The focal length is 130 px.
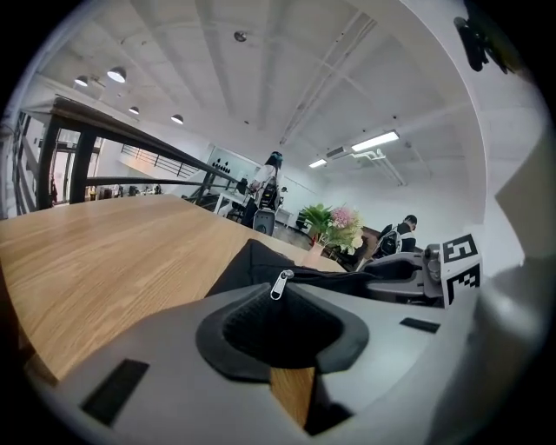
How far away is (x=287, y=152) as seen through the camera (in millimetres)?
5285

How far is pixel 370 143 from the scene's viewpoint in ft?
6.88

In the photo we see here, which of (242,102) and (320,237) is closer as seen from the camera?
(320,237)

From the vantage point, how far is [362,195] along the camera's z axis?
12.086 feet

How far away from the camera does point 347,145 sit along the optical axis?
8.970ft

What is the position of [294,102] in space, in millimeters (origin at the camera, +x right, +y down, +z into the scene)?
(398, -3094, 2738)

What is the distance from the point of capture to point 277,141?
5.21m

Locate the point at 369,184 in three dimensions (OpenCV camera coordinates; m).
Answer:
(2.829, -1.133, 3.539)

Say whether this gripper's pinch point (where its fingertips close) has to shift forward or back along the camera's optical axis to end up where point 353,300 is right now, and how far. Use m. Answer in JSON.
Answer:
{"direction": "back", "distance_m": 0.044}

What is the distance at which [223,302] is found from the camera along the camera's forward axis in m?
0.07

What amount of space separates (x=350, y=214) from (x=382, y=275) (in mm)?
231

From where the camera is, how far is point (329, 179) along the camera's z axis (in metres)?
5.41

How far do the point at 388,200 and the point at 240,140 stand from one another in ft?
19.37

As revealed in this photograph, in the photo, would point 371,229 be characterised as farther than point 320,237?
Yes

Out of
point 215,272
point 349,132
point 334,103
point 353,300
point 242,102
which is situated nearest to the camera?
point 353,300

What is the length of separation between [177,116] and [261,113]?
10.686 ft

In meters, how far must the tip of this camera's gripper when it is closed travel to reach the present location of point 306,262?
0.43

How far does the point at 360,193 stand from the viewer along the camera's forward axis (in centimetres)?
377.2

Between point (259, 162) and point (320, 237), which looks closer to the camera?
point (320, 237)

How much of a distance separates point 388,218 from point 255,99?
501.5 centimetres

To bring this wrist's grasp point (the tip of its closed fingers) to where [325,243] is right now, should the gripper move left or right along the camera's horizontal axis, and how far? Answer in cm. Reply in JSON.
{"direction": "right", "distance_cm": 16.4}

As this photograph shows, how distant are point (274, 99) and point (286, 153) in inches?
98.06

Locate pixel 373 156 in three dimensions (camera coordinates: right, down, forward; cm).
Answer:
(205.0, -141.6, 232.2)

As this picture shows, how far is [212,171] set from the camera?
4.941 feet

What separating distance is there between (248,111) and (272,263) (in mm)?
5569

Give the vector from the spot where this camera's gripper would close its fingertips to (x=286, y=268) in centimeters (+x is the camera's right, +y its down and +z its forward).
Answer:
(0.0, -0.1, 2.7)

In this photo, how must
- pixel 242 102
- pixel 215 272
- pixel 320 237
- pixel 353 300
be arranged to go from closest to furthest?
1. pixel 353 300
2. pixel 215 272
3. pixel 320 237
4. pixel 242 102
